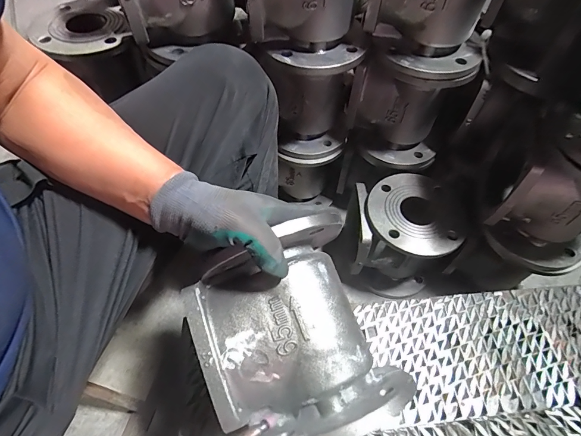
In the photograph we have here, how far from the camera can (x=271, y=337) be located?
1.088 feet

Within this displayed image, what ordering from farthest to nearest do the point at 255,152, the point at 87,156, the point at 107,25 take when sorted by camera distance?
the point at 107,25
the point at 255,152
the point at 87,156

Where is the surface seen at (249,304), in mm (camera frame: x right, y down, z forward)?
(-40, 85, 342)

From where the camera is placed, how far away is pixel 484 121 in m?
0.623

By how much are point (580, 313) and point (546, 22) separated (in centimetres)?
43.5

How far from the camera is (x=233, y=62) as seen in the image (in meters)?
0.366

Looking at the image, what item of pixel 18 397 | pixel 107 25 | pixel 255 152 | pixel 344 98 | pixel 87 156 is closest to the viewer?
pixel 18 397

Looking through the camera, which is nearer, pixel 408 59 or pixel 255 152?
pixel 255 152

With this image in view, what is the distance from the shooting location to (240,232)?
29.4 cm

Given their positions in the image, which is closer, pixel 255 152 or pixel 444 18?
pixel 255 152

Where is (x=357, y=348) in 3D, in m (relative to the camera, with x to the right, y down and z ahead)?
(0.066, 0.129, 0.345)

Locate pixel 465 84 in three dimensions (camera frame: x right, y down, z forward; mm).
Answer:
(277, -211, 551)

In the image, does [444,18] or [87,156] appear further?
[444,18]

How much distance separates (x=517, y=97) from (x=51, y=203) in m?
0.666

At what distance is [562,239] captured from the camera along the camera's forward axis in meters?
0.547

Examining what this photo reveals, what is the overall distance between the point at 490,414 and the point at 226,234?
1.387ft

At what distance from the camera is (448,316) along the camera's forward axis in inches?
20.44

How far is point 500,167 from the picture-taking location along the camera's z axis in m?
0.654

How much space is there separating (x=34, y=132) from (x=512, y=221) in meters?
0.681

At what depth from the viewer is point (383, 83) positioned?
0.571 m

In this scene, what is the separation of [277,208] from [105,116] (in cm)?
19.3

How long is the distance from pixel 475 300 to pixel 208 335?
1.362ft

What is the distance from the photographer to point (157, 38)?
0.512 meters
